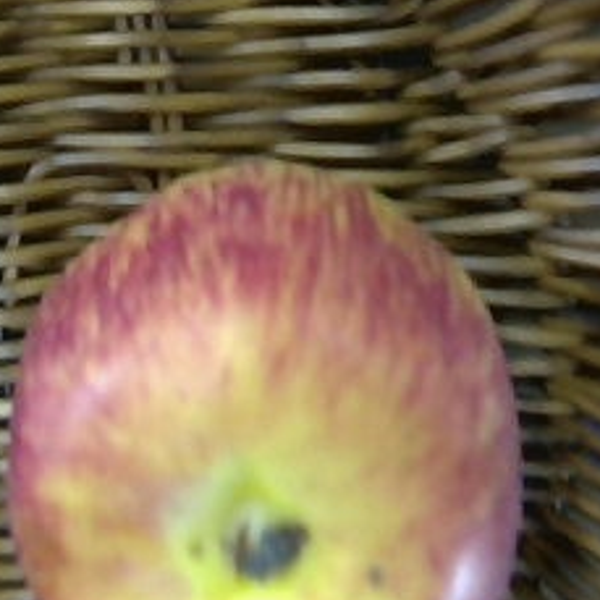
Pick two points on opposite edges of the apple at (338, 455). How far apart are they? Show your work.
True size: about 7.0 cm
Edges: (9, 455), (520, 455)
Apparent size = 520 - 9 = 511 px
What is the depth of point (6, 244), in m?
0.219
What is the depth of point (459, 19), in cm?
20.3
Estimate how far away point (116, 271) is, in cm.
16.8
